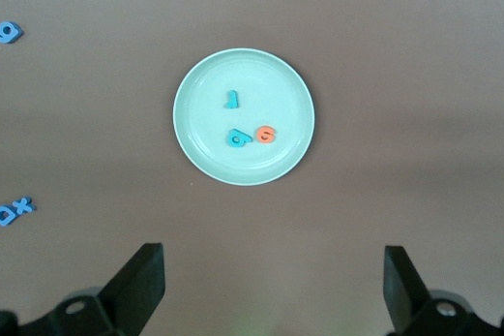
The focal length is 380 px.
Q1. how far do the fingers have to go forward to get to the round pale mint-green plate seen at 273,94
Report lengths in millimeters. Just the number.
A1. 385

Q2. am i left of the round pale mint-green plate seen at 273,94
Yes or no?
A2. no

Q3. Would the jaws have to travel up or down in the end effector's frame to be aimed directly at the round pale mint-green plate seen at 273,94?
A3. up

